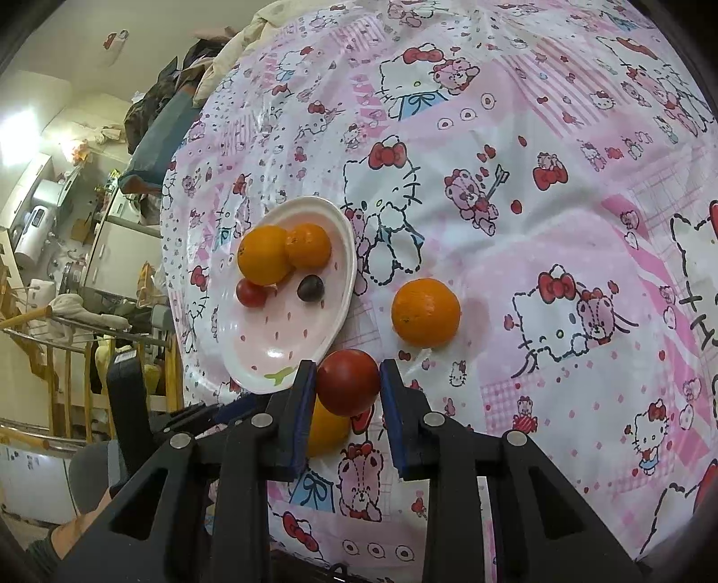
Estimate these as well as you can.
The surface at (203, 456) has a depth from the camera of 6.3 cm.
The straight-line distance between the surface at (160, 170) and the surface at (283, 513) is 66.6 cm.
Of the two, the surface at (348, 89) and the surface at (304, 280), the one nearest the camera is the surface at (304, 280).
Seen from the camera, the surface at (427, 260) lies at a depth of 18.5 cm.
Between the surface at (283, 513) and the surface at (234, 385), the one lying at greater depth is the surface at (234, 385).
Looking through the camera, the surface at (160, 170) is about 46.9 cm away.
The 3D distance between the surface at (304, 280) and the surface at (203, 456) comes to 19.3 cm.
